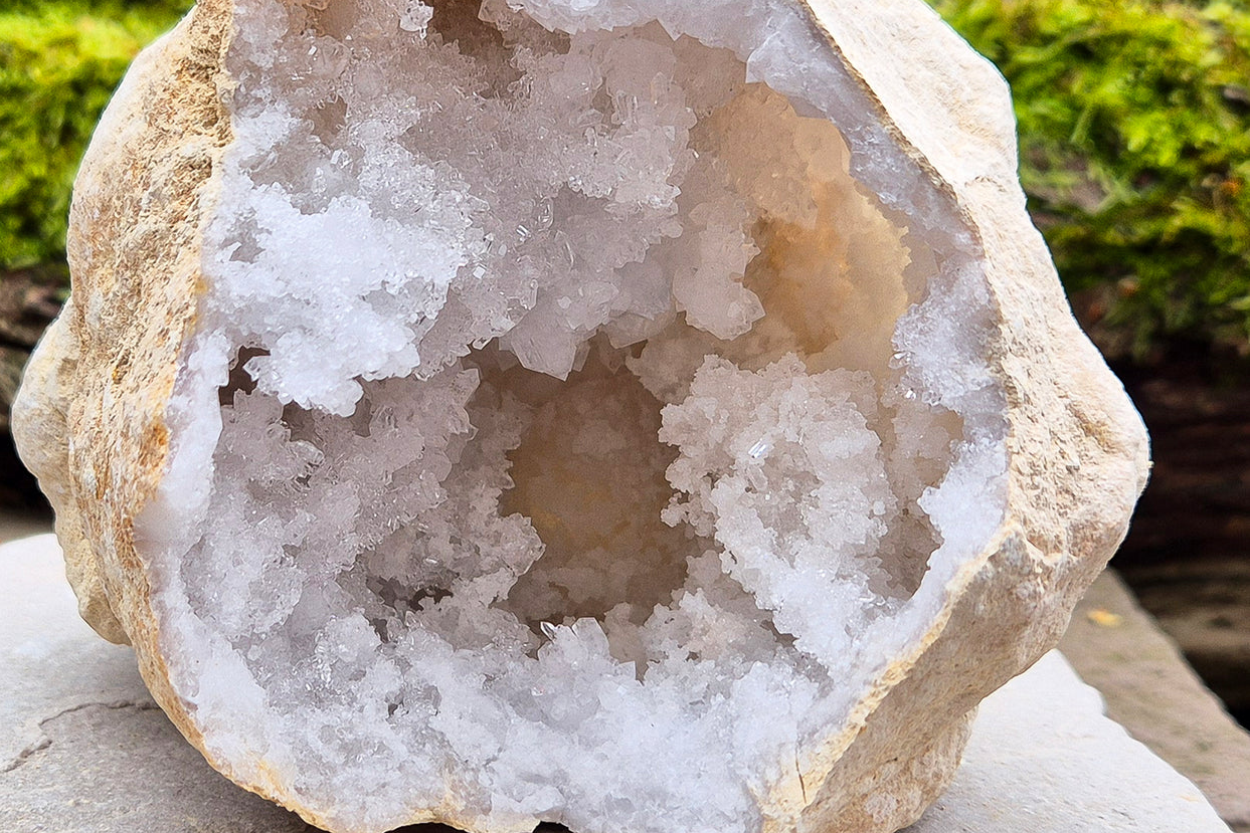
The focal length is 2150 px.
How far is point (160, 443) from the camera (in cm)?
21.5
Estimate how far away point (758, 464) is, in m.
0.232
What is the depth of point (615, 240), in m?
0.233
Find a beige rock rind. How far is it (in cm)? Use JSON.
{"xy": [911, 103], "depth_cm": 22.3}
